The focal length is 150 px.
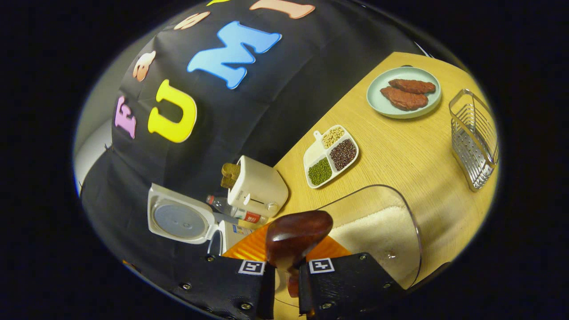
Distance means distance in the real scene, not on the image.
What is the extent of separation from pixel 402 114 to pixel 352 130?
0.496 feet

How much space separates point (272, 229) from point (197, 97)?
2.174 feet

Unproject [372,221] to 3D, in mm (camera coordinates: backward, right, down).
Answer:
(-179, 137, 104)

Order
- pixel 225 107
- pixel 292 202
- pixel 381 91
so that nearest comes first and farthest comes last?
pixel 381 91, pixel 292 202, pixel 225 107

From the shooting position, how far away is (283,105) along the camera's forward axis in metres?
0.535

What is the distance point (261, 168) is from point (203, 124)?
391 mm

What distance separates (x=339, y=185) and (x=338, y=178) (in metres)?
0.020

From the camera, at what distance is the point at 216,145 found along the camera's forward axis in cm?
62.6

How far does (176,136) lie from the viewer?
0.555 meters

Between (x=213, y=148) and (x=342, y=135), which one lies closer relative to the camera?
(x=342, y=135)

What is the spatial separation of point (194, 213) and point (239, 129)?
424mm

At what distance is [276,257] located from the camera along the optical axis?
6.7cm

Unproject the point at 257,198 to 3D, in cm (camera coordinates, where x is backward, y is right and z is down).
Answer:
(-37.9, -7.8, 11.2)

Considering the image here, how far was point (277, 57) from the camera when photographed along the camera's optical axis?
1.319ft

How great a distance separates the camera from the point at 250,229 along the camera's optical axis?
1.221 feet

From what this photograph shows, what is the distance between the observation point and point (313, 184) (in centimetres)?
34.7

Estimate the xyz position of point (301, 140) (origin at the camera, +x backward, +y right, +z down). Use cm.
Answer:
(-54.3, 6.0, -9.9)

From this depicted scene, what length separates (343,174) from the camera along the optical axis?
0.300 metres

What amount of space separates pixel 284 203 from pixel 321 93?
0.489 metres

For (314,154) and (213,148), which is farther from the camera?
(213,148)

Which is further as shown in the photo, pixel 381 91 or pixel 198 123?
pixel 198 123

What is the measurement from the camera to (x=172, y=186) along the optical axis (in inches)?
28.74

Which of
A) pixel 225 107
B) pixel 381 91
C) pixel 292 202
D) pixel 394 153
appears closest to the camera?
pixel 394 153
